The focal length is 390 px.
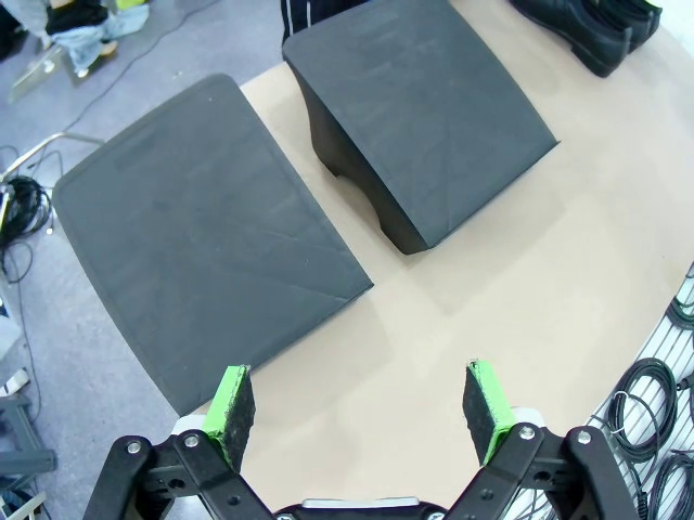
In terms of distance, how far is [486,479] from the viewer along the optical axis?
0.250 ft

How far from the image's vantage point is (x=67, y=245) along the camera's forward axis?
1.30 m

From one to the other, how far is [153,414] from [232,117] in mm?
1198

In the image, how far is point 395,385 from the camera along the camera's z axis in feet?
1.25

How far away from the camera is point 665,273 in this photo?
422 mm

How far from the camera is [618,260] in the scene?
1.390 ft

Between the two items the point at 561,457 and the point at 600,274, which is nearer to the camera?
the point at 561,457

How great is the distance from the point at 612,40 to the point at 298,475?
2.381ft

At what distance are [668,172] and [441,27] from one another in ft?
1.44

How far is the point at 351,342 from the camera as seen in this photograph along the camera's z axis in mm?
393

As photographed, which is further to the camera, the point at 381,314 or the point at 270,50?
the point at 270,50

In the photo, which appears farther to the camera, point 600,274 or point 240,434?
point 600,274

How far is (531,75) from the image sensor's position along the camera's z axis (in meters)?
0.49

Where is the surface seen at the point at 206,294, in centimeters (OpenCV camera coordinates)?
(-12.0, 2.7, 32.1)

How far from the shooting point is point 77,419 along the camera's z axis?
113.9 cm

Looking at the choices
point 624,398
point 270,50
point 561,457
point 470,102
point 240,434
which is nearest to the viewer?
point 561,457

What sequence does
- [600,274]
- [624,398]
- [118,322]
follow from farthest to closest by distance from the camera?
[624,398]
[600,274]
[118,322]

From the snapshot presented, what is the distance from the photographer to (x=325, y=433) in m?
0.37

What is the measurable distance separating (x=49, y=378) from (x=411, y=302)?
59.37 inches

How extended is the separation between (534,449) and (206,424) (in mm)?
89

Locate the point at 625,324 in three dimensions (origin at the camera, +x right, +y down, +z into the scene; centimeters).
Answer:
(35.1, 7.8, 40.3)

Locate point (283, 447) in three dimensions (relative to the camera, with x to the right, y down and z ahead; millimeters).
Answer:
(-64, 187, 363)

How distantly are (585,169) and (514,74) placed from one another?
6.79 inches
